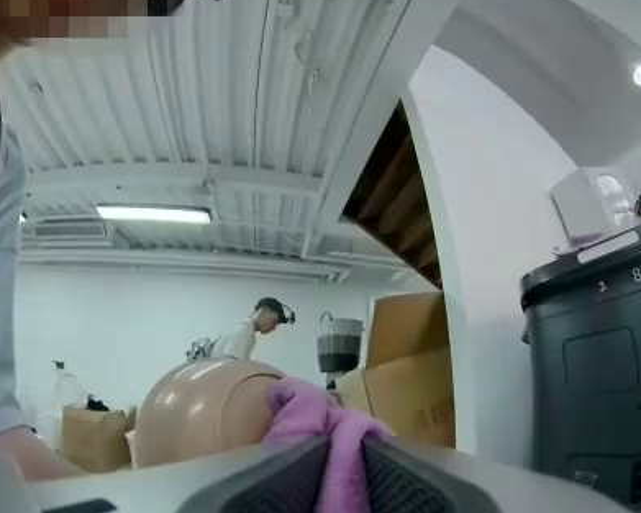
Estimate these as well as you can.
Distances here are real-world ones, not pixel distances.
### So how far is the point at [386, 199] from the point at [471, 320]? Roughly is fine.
183cm

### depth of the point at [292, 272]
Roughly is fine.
375cm

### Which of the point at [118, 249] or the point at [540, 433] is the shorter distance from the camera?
the point at [540, 433]

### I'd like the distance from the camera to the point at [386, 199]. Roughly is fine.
233cm

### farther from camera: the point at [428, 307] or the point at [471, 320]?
the point at [428, 307]

